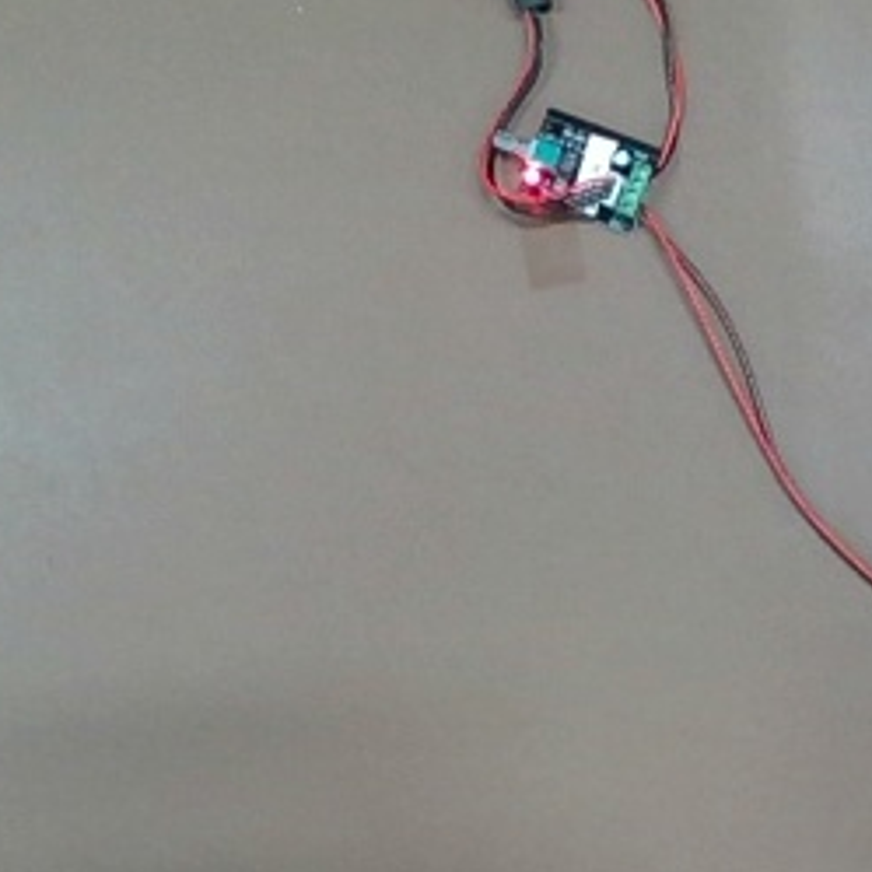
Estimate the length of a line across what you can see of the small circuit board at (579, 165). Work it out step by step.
True size ~ 5.8 cm
Endpoints: (514, 137), (646, 194)
Size in the image = sqrt((646 - 514)**2 + (194 - 137)**2) = 144 px
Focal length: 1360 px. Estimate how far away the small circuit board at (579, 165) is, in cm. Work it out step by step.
Distance = focal length * true size / size in the image = 1360 * 5.8 / 144 = 54.8 cm
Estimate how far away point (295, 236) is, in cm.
56.0
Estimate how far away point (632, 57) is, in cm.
54.3
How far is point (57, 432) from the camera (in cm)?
57.7
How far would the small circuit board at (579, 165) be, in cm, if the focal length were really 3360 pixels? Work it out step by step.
Distance = focal length * true size / size in the image = 3360 * 5.8 / 144 = 135.3 cm
